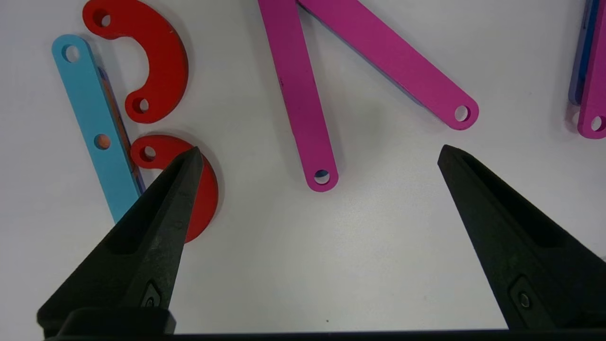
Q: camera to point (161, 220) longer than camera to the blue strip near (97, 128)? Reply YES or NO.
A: NO
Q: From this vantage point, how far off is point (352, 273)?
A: 8.3 inches
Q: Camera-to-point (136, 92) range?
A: 7.0 inches
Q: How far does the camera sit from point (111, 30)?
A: 6.7 inches
